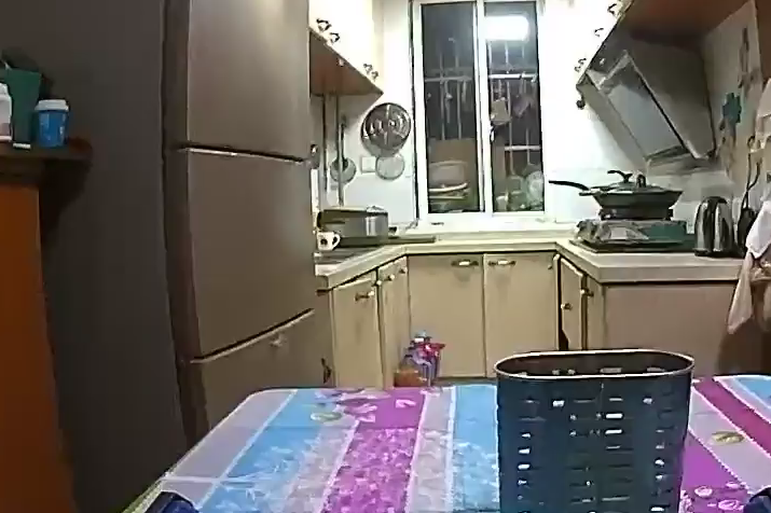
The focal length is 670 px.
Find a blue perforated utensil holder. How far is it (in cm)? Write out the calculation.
Pixel: (592, 425)
Edge pixels: (499, 452), (683, 446)
Apparent size = √((683 - 499)² + (452 - 446)²) = 184 px
Actual size ≈ 14.1 cm
Depth = focal length × actual size / apparent size = 670 × 14.1 / 184 = 51.3 cm
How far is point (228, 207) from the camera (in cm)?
111.3
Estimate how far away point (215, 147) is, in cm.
106.6
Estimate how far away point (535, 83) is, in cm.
382.8
